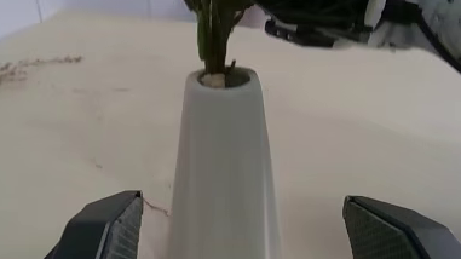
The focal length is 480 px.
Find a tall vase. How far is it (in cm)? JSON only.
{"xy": [224, 231], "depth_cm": 27.8}
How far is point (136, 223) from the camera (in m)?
0.097
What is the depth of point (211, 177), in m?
0.263
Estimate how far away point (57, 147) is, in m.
0.487
